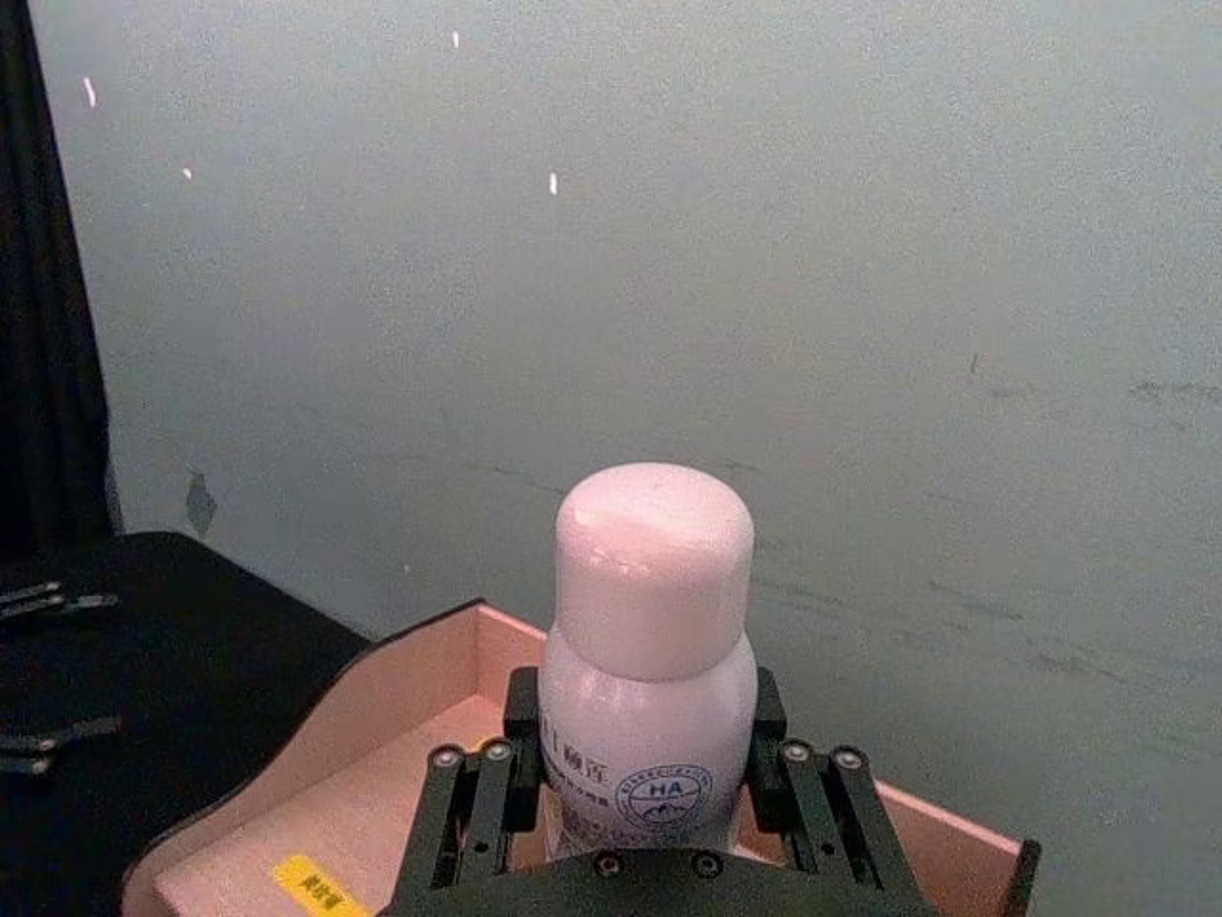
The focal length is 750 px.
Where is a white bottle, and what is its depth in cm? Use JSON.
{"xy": [646, 677], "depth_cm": 12.3}
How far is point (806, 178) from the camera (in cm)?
34.0
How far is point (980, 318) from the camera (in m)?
0.310
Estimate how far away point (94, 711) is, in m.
0.519
